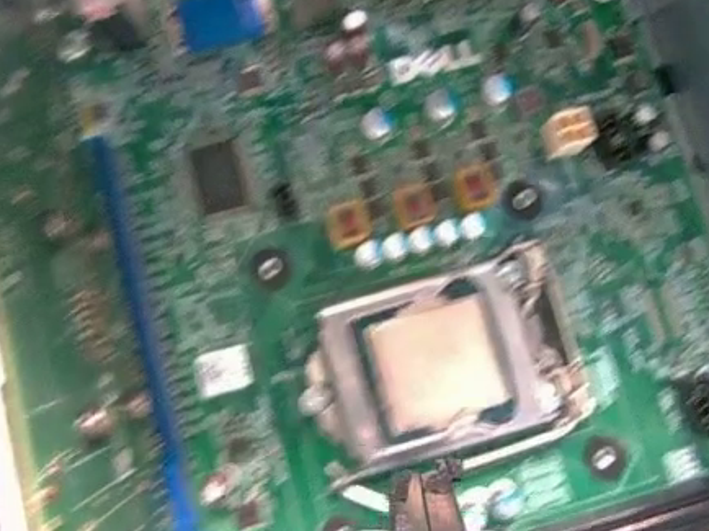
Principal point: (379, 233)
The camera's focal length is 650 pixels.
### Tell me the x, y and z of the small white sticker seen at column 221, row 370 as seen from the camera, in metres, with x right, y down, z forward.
(-0.044, 0.038, 0.178)

